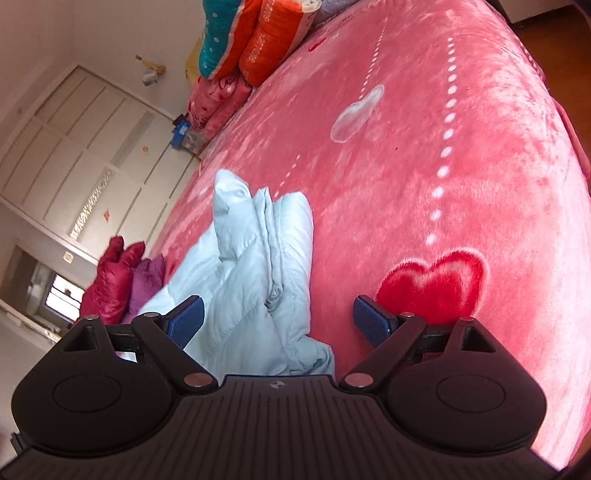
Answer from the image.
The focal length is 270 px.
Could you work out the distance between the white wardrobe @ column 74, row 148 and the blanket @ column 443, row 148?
My estimate is 291.0 cm.
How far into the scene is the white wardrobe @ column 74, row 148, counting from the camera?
The white wardrobe @ column 74, row 148 sits about 196.4 cm away.
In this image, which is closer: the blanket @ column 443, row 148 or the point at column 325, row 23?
Pretty sure it's the blanket @ column 443, row 148.
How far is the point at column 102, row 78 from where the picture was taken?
196.7 cm from the camera.
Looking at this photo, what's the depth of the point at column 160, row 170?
Close to 244.3 cm.
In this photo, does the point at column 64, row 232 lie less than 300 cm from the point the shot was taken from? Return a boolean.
True
